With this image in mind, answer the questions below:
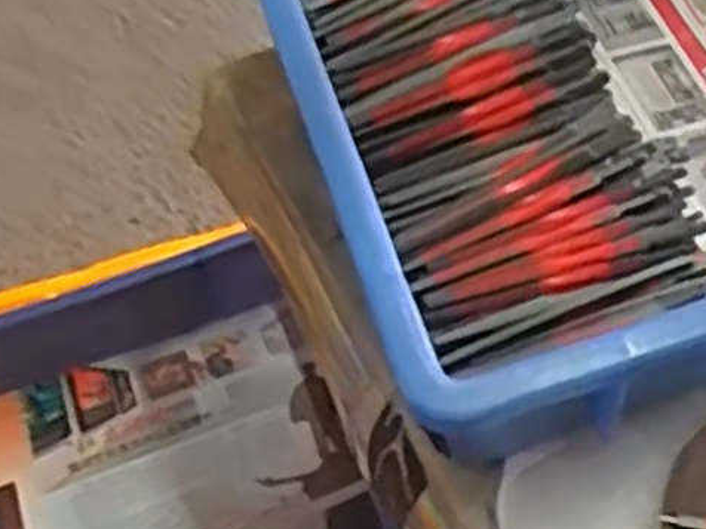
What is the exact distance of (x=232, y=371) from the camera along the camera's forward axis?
758 millimetres

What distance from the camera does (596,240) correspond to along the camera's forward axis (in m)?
0.370

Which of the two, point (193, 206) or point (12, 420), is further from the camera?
point (193, 206)

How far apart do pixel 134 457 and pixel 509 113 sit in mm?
413

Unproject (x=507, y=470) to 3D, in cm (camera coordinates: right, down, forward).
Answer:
(5.6, 7.4, 37.3)

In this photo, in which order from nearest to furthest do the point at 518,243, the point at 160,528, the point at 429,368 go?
1. the point at 429,368
2. the point at 518,243
3. the point at 160,528

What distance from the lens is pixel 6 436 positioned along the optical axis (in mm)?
728

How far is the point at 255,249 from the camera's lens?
738 millimetres

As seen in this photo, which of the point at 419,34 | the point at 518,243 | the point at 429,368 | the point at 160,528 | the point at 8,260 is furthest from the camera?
the point at 8,260

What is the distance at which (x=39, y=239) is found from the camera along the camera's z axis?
1161mm

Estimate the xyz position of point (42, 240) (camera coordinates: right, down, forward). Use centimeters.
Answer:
(-30.7, -2.5, 115.9)

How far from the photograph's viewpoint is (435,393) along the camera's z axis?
0.319 metres

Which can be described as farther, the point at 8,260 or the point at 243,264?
the point at 8,260

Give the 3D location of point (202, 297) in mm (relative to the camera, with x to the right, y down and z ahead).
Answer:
(-99, 22, 757)

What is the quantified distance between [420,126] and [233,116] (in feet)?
0.416

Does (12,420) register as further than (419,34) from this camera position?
Yes

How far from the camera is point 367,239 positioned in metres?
0.359

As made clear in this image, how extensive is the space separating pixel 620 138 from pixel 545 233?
50mm

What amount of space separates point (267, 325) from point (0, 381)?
170 mm

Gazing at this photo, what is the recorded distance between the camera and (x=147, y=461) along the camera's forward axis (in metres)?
0.716

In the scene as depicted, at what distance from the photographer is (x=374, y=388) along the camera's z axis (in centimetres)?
41.9

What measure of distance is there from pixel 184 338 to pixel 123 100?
1.686 feet

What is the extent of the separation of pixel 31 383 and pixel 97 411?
0.164ft
